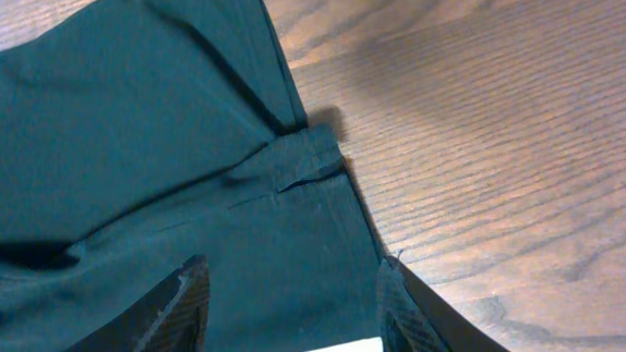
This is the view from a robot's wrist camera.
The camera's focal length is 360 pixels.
Input: How far do the arm's fingertips sit from the garment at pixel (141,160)? (Unit: millimetres)
Output: 212 mm in a straight line.
